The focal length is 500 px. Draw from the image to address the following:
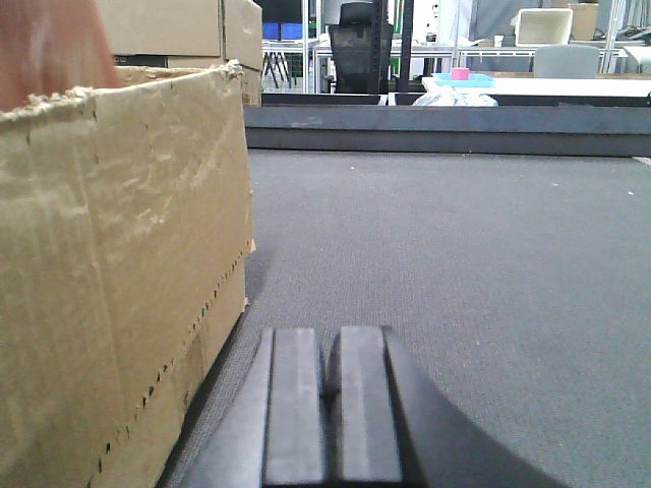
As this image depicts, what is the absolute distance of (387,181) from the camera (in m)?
0.805

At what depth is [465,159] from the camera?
3.547ft

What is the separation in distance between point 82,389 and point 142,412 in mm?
47

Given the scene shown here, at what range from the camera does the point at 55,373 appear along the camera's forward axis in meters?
0.172

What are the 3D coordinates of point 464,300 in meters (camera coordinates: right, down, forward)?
(0.122, 0.063, 0.440)

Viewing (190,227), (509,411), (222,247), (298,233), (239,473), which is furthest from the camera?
(298,233)

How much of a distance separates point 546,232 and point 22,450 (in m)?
0.549

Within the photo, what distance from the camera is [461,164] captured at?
3.352 ft

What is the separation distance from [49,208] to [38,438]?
8.2cm

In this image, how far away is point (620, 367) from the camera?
0.349 metres

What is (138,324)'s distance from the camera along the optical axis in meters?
0.180

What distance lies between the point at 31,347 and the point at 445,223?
1.665ft

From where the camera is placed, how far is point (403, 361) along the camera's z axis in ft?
0.316

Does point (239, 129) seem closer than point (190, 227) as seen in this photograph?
No

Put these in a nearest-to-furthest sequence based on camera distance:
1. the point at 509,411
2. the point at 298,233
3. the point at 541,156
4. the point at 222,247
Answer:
the point at 509,411 → the point at 222,247 → the point at 298,233 → the point at 541,156

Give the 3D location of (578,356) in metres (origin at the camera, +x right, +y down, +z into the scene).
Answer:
(0.183, 0.093, 0.366)

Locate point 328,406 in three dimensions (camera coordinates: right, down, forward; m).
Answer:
(0.001, 0.031, 0.088)

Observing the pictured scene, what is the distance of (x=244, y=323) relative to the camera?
468mm

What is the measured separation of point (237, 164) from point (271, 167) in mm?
577

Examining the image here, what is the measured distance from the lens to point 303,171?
99.1cm

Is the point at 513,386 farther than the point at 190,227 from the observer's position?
Yes

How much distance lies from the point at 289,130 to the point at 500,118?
0.517 m

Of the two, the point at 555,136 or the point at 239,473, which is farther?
the point at 555,136
